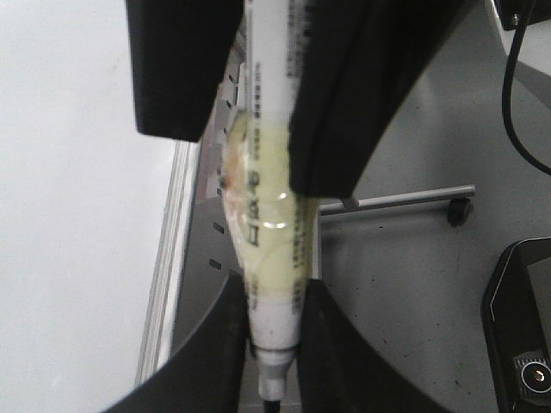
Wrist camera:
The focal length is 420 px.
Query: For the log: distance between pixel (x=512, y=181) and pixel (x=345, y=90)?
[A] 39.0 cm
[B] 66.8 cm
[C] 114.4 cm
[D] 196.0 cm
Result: [C] 114.4 cm
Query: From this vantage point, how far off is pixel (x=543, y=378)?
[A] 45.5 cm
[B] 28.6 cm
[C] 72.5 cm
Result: [C] 72.5 cm
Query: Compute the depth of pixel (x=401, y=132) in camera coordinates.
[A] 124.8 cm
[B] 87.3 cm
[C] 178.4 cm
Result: [A] 124.8 cm
